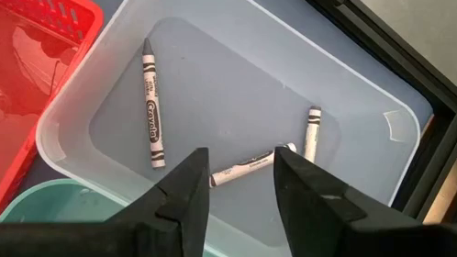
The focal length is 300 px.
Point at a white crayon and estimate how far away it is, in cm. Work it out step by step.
Position in the image: (149, 66)
Opposite edges: (146, 39), (158, 168)
Span in pixels = sqrt((158 - 146)^2 + (168 - 39)^2) = 130 px
Actual span: about 8.9 cm
Distance = focal length * actual span / span in pixels = 300 * 8.9 / 130 = 20.5 cm
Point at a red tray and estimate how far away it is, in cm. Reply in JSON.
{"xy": [12, 27], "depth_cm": 19.4}
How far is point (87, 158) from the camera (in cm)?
18.7
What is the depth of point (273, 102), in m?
0.225
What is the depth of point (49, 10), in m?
0.174
